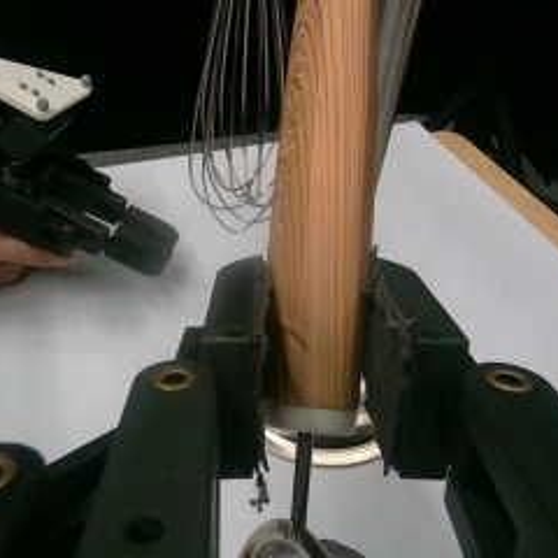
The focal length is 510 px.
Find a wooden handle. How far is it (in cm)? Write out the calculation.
Location: (326, 163)
Edges: (274, 211), (371, 219)
Size in pixels = √((371 - 274)² + (219 - 211)²) = 97 px
True size ≈ 2.1 cm
Distance from the camera = focal length · true size / size in pixels = 510 · 2.1 / 97 = 11.0 cm
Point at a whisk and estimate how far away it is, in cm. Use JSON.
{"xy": [247, 168], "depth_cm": 50.0}
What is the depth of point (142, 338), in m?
0.350
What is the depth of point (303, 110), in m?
0.108
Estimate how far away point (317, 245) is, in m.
0.098
